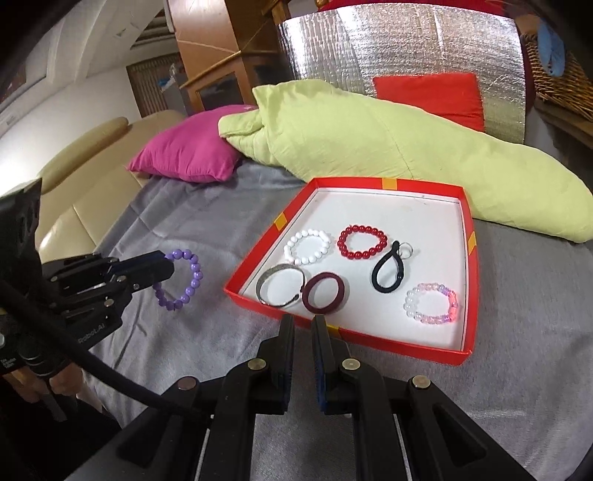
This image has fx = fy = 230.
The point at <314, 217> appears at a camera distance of 14.0 in.
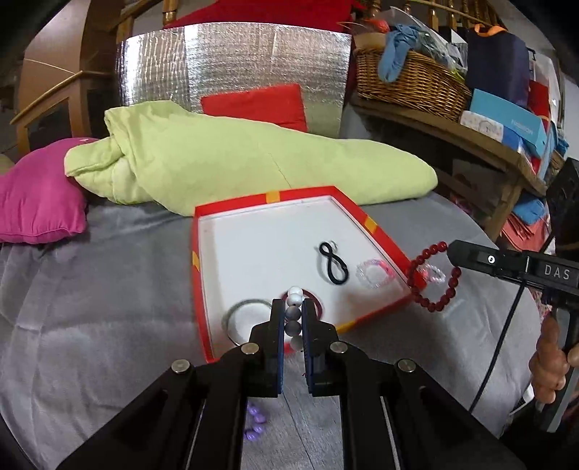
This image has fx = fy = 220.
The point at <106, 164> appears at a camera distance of 11.1 in.
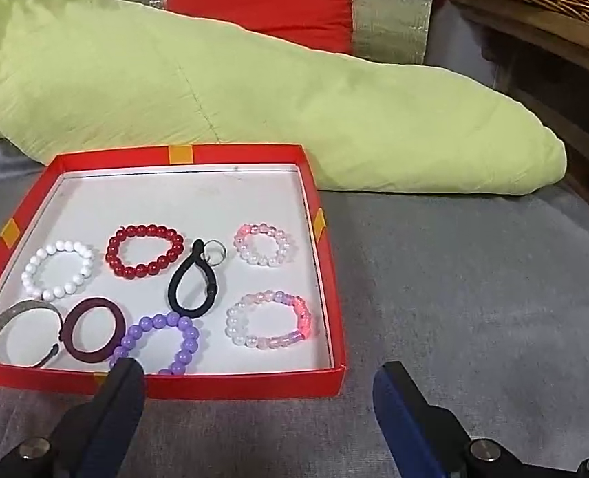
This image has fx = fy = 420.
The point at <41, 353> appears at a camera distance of 9.4 in.
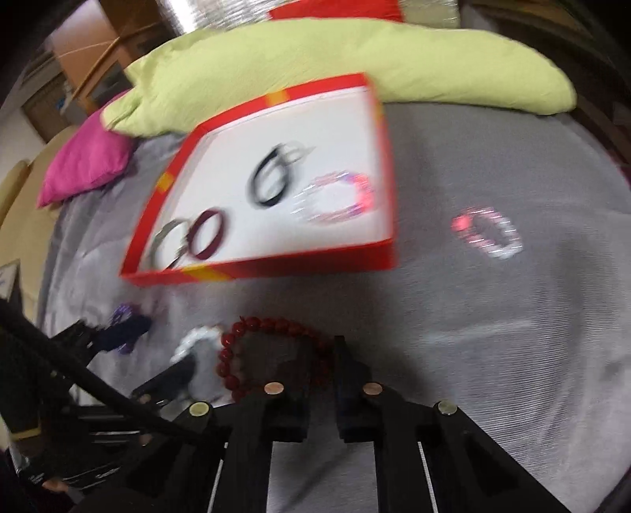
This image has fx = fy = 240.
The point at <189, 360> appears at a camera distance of 5.8 in.
